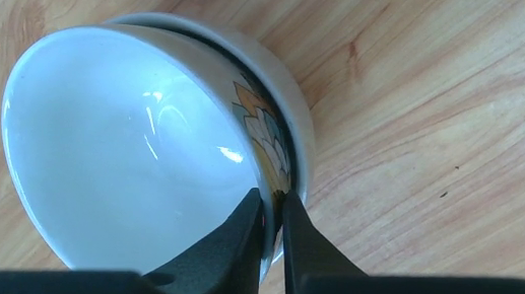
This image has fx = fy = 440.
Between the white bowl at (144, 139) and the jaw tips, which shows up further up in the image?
the white bowl at (144, 139)
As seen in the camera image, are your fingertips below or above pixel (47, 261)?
above
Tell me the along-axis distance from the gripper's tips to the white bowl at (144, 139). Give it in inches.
1.8 in
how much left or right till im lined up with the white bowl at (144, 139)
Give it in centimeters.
left: 6.1 cm
